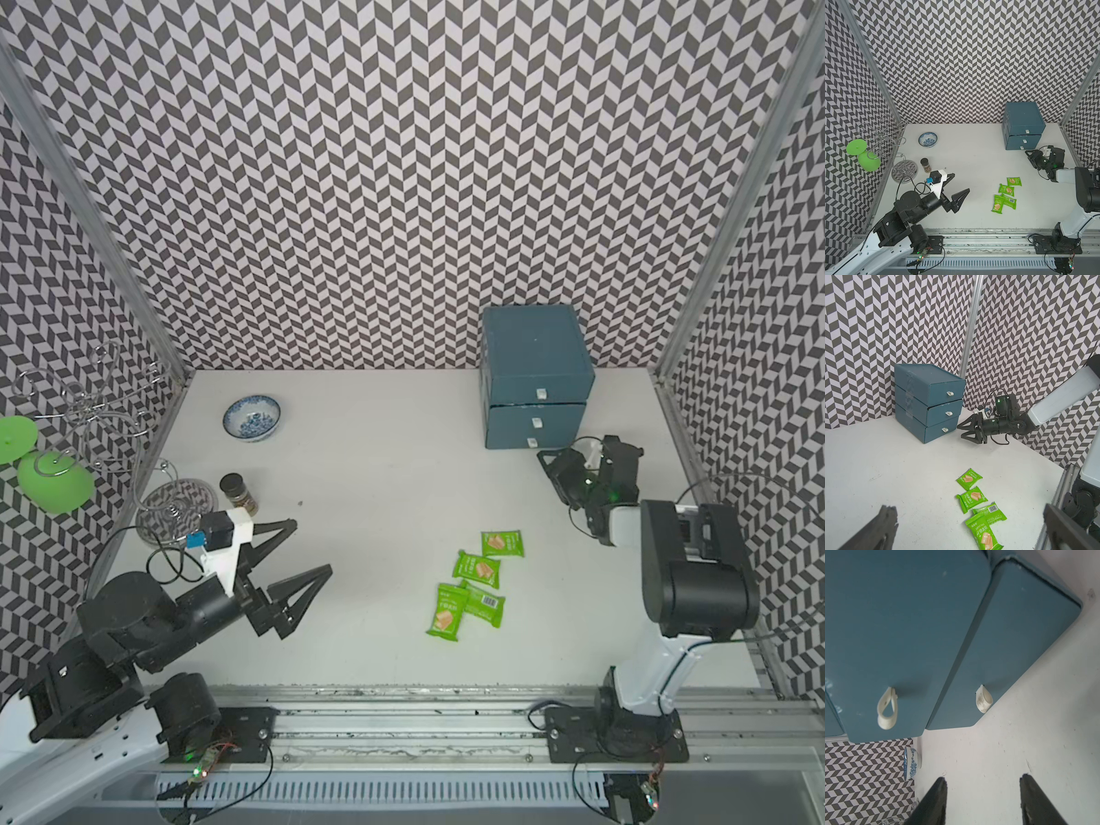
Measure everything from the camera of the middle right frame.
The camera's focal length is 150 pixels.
Could you tell me how far to the left or right the barcoded packet at [990, 510] is from the fingers?
=> That's 7.8 cm to the right.
The barcoded packet at [990, 510] relative to the end effector axis, up/down, as seen from the wrist camera?
=> I'd say 30.5 cm down.
Determine the axial distance between the fingertips and the barcoded packet at [990, 510].
=> About 21.1 cm.
